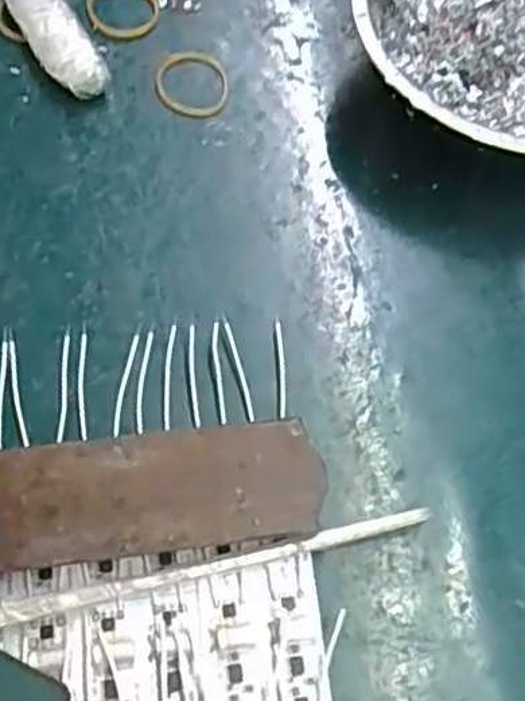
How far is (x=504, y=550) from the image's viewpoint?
10.07 inches

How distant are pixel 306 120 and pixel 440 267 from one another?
78 mm

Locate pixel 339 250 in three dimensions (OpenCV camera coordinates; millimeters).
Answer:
(28, -36, 290)

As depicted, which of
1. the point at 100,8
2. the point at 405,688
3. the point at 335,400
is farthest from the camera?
the point at 100,8

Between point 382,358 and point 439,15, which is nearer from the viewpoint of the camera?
point 382,358

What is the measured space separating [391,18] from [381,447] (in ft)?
0.532

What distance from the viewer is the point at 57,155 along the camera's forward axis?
29.9 centimetres

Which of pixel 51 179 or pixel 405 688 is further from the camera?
pixel 51 179

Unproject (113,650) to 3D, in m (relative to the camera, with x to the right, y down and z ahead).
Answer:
(-0.043, 0.086, 0.235)

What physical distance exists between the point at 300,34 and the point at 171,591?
0.718 ft

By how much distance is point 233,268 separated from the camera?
0.284 metres

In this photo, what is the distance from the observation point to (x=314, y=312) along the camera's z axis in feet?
0.915

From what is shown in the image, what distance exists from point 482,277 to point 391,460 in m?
0.077

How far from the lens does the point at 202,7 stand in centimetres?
32.6

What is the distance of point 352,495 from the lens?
0.843 feet

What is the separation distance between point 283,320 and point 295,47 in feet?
0.396

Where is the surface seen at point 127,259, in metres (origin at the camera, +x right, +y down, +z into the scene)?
(-0.048, -0.032, 0.287)

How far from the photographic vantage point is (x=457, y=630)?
247 mm

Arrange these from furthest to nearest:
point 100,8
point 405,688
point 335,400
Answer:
point 100,8 > point 335,400 > point 405,688

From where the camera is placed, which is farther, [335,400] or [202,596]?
[335,400]

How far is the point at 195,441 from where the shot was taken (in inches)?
9.43

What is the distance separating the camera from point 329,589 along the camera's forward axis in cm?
24.9

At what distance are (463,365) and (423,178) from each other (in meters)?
0.073
